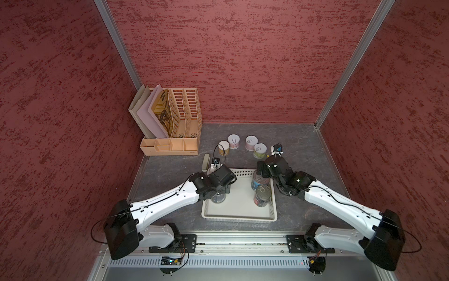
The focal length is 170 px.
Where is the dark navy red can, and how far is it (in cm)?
(263, 196), 79.2 cm
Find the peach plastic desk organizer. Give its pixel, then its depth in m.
(169, 120), 1.078 m
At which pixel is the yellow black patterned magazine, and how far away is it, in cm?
(162, 108), 100.8 cm
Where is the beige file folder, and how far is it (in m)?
(144, 93), 0.960 m
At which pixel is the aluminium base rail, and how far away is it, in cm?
(206, 249), 74.5 cm
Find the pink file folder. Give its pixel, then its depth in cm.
(143, 111), 90.0 cm
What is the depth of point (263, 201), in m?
0.802
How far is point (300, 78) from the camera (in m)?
0.993
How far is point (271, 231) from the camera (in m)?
0.799
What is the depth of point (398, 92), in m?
0.678
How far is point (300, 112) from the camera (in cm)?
119.6
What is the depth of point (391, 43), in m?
0.708
